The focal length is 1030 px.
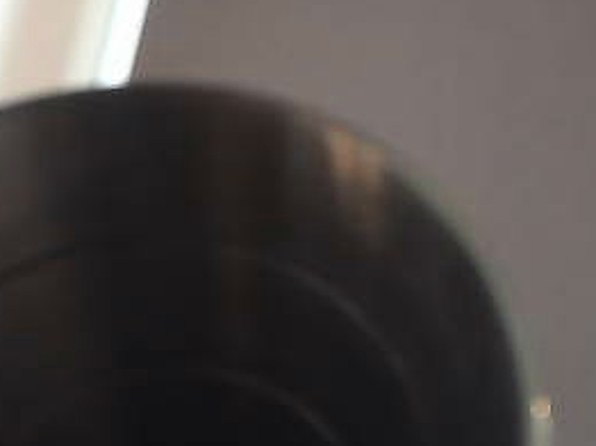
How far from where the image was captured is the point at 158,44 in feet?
1.79

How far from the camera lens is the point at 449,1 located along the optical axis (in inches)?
19.87

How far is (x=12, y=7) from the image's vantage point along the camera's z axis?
1.583 feet

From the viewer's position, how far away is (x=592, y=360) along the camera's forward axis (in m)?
0.48

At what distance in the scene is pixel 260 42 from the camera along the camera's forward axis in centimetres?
53.0

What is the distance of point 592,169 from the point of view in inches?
18.99

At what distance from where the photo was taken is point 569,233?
484mm
